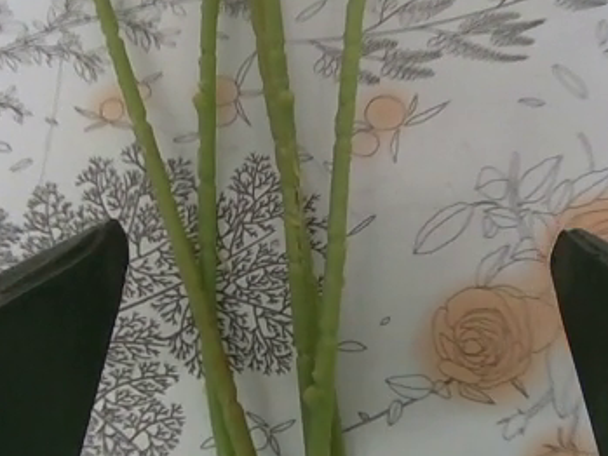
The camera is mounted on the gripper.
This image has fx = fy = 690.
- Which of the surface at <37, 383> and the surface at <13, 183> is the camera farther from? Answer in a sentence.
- Seen from the camera, of the surface at <37, 383> and the surface at <13, 183> the further one is the surface at <13, 183>.
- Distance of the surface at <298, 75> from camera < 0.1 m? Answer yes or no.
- no
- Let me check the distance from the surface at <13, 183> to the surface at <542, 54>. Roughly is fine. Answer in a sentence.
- The 3D distance between the surface at <13, 183> and the surface at <542, 54> comes to 0.16 m.
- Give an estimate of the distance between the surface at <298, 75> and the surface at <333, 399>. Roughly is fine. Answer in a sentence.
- Between the surface at <298, 75> and the surface at <333, 399>, the distance is 0.09 m.
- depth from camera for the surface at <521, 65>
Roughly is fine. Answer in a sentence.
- The surface at <521, 65> appears at a camera distance of 0.19 m.
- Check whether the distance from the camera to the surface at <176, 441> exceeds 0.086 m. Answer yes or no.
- yes
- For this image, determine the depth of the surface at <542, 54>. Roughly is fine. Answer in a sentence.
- From the lens, the surface at <542, 54> is about 0.20 m away.
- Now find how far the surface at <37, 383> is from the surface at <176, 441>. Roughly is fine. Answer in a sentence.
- The Euclidean distance from the surface at <176, 441> to the surface at <37, 383> measures 0.07 m.
